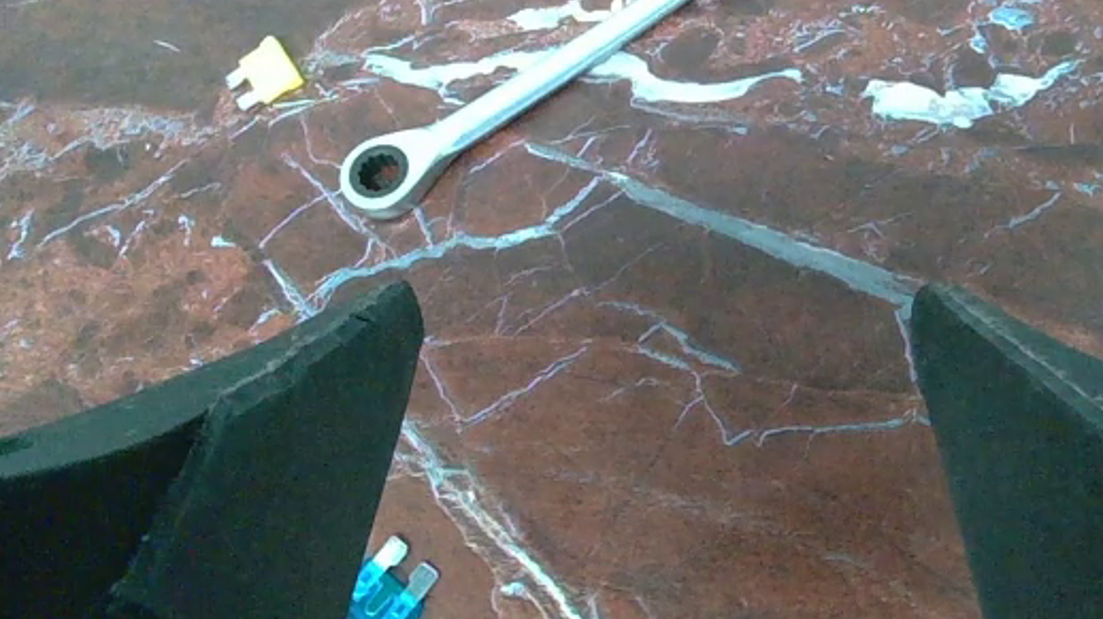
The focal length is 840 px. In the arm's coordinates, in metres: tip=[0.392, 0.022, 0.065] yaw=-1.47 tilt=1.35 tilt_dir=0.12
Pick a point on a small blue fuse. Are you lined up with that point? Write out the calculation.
Small blue fuse: pixel (388, 607)
Going straight down, the gripper lands at: (663, 378)
Error right in the picture: about -0.060 m
Error up in the picture: about -0.049 m
Picture right, in the arm's axes = (cos(yaw), sin(yaw)) = (cos(-1.47), sin(-1.47)) = (0.101, -0.995)
Picture up, in the arm's axes = (-sin(yaw), cos(yaw)) = (0.995, 0.101)
Move = error right * picture right + error up * picture up = -0.060 * (0.101, -0.995) + (-0.049) * (0.995, 0.101) = (-0.055, 0.055) m
Target = tip + move = (0.392, 0.022) + (-0.055, 0.055) = (0.337, 0.077) m
Length of the move = sqrt((-0.055)^2 + 0.055^2) = 0.078 m
Lined up (within 0.02 m)? 0.078 >= 0.02, so no
